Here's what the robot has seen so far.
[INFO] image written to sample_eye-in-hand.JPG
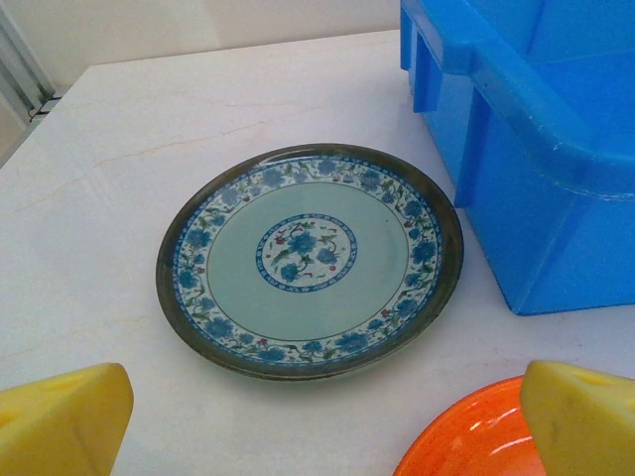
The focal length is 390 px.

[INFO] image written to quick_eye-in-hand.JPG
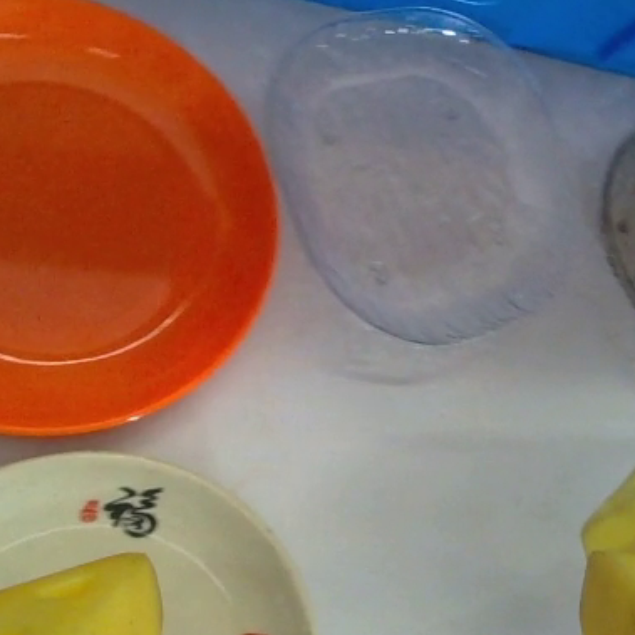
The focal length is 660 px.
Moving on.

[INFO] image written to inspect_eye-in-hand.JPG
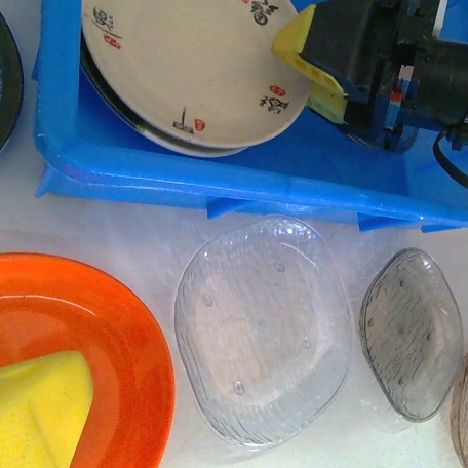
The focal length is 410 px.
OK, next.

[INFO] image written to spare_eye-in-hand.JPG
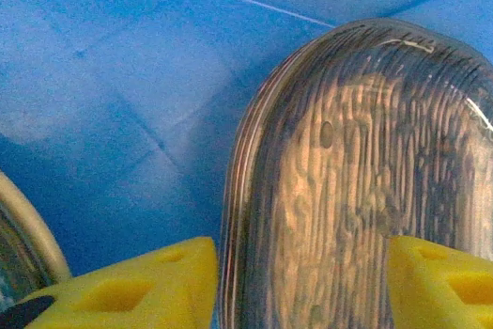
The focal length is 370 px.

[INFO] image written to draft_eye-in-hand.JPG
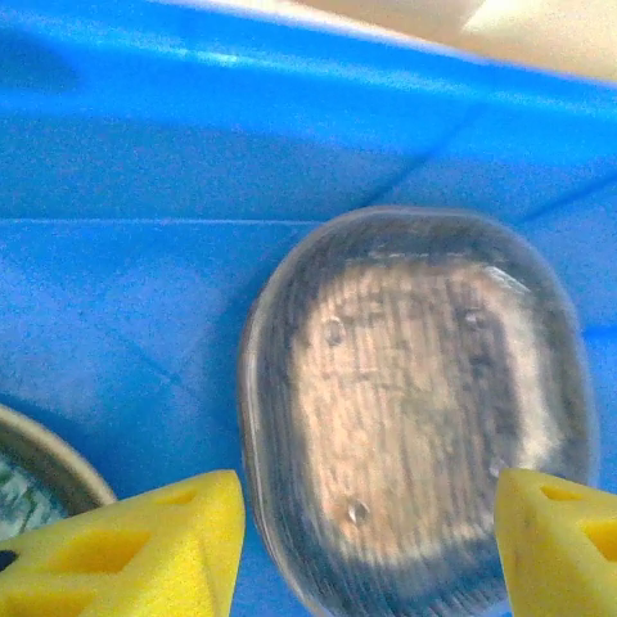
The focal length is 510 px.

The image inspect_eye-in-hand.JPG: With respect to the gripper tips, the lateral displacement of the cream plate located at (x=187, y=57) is 67 mm to the left.
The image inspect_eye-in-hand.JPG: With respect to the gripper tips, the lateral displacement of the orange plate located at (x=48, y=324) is 121 mm to the left.
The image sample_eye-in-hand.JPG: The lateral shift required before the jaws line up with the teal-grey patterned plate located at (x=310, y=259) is 6 mm to the left.
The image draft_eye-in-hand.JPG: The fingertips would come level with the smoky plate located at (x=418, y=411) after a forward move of 91 mm.
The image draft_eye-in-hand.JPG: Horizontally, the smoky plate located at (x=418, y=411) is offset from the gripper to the right.
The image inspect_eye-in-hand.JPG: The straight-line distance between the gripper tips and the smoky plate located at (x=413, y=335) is 327 mm.
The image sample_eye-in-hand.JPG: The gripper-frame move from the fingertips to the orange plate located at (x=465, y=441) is 47 mm to the right, 43 mm down and 16 mm forward.
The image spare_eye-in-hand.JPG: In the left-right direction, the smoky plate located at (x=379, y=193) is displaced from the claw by 30 mm to the right.
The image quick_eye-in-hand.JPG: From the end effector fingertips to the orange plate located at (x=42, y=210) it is 185 mm.
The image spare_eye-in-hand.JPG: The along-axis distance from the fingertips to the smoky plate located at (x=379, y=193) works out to 46 mm.
